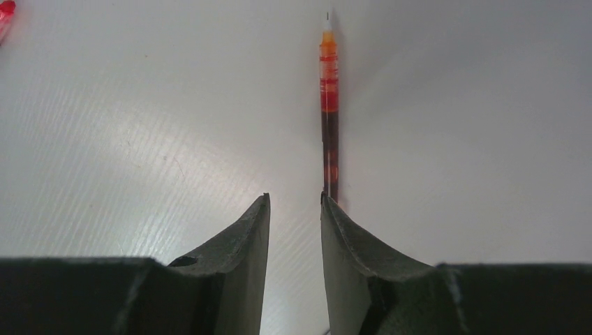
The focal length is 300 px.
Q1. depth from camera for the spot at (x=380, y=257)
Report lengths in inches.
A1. 3.0 in

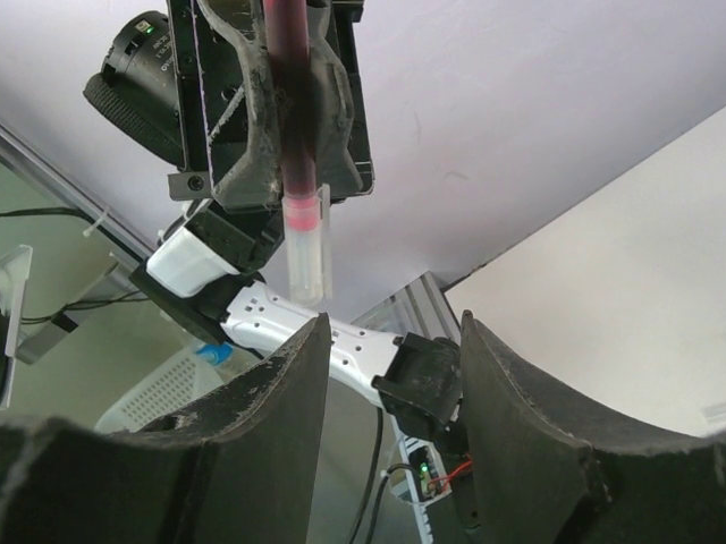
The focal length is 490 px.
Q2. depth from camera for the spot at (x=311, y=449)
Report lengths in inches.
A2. 4.6 in

